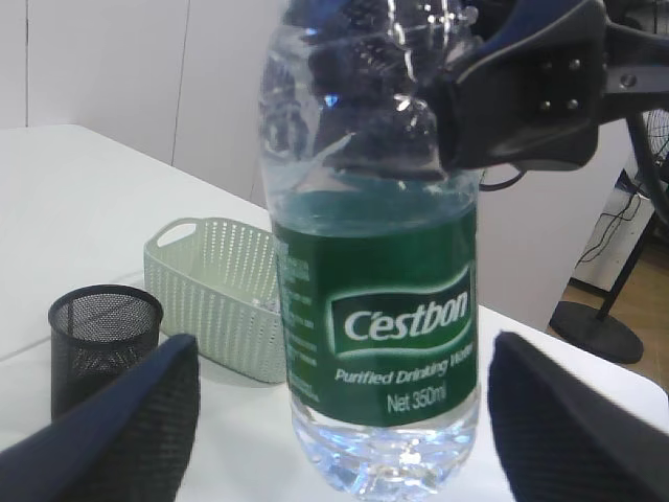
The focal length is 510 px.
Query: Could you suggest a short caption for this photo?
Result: Robot gripper near a bottled drink
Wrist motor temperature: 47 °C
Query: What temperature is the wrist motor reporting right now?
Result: The wrist motor is reporting 47 °C.
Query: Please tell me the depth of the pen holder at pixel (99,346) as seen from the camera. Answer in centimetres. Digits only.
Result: 37.7
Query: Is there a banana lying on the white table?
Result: No, there is no banana on the table.
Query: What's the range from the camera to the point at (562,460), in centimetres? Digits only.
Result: 8.6
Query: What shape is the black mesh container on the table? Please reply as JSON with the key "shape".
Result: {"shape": "cylindrical"}
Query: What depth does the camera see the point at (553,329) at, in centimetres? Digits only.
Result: 219.4
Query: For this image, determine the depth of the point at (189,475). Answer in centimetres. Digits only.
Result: 41.3
